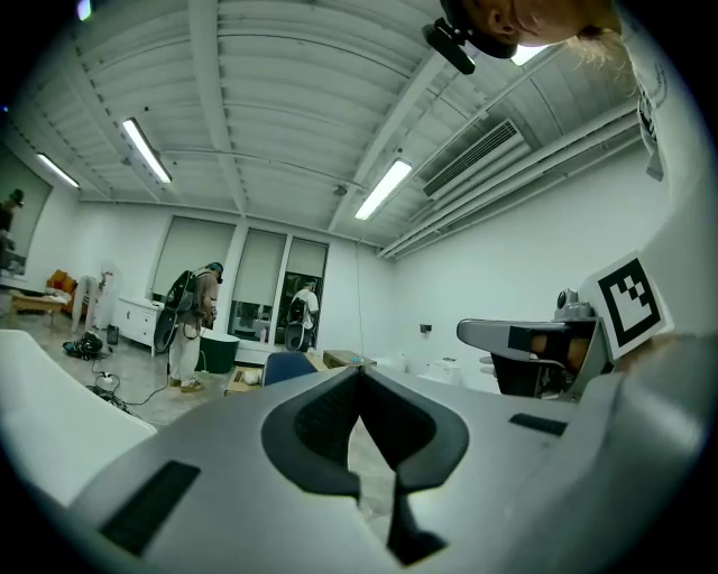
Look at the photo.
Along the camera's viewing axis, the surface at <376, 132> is 1.397 meters out.
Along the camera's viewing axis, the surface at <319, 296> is 3.361 meters out.
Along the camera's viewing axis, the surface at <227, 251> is 2.809 meters out.
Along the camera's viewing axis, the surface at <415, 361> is 2.803 meters out.
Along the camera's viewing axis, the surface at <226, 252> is 2.796 meters out.
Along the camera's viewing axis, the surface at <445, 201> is 2.023 meters out.
